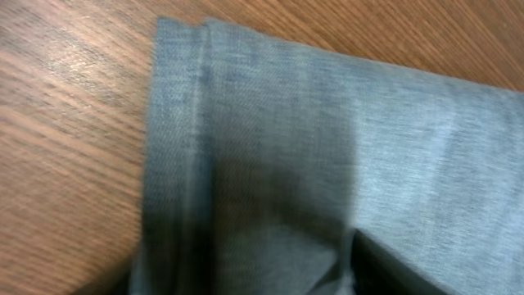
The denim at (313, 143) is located 1.6 in from the end effector's fingertips.
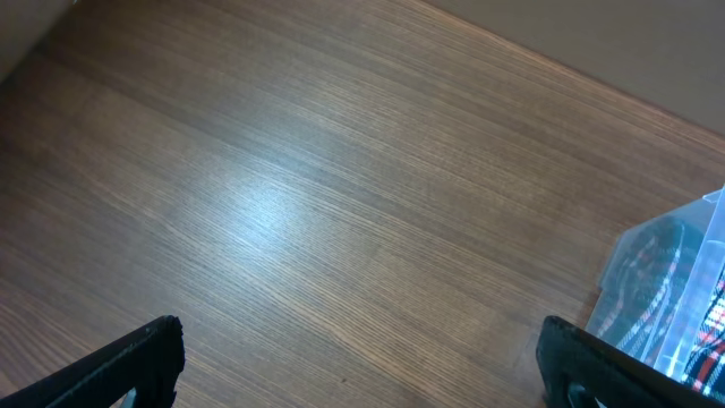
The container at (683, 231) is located 11.5 in from the end effector's fingertips.
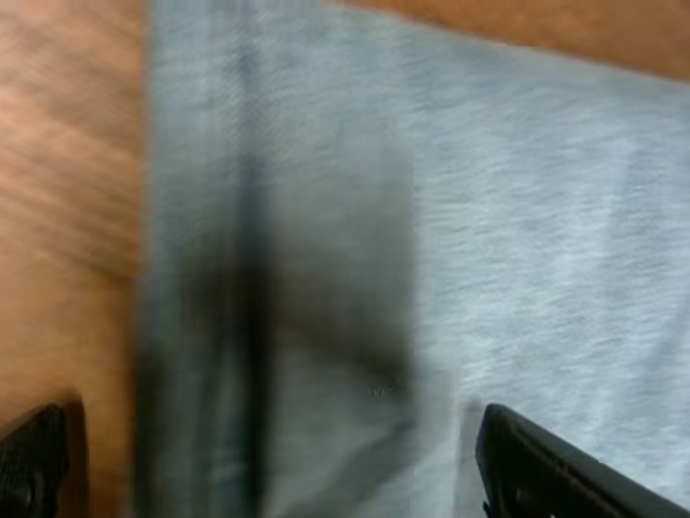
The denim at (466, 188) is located 3.2 in from the end effector's fingertips.
